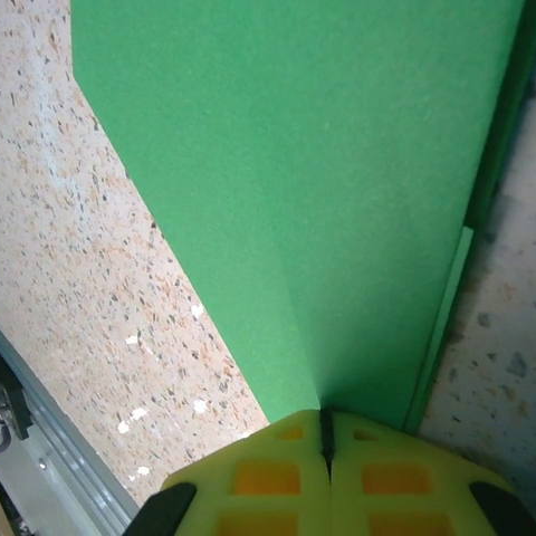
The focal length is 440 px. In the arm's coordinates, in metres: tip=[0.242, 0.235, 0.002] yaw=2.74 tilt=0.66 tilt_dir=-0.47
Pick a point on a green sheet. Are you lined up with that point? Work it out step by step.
Green sheet: pixel (298, 140)
Where the gripper would land, going straight down: (335, 432)
Gap right in the image ≈ -0.006 m
Gap up in the image ≈ 0.060 m
Image right, in the arm's axes = (cos(yaw), sin(yaw)) = (cos(2.74), sin(2.74)) = (-0.920, 0.391)
Image up, in the arm's axes = (-sin(yaw), cos(yaw)) = (-0.391, -0.920)
Move = gap right × image right + gap up × image up = -0.006 × (-0.920, 0.391) + 0.060 × (-0.391, -0.920) = (-0.018, -0.058) m
New position = tip + move = (0.242, 0.235) + (-0.018, -0.058) = (0.224, 0.177) m
Length of the move = √((-0.018)² + (-0.058)²) = 0.061 m
Lined up (within 0.02 m)? 0.061 ≥ 0.02, so no
